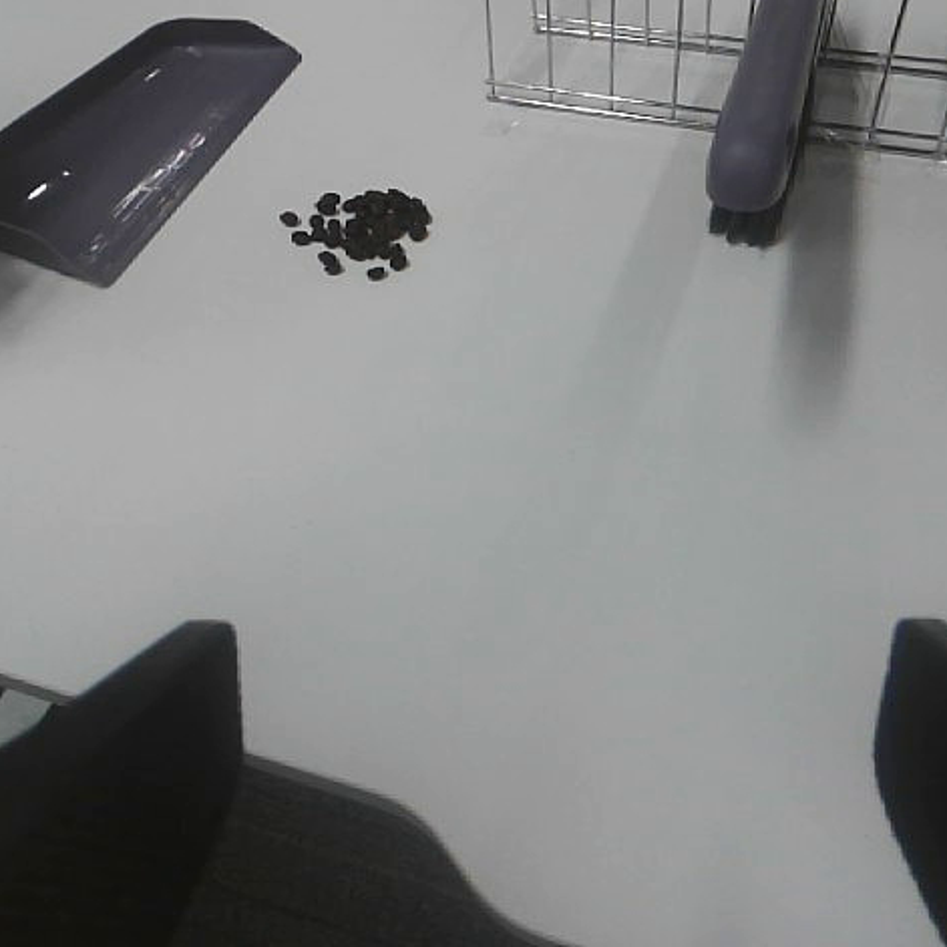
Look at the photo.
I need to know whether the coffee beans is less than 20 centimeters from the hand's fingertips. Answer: nope
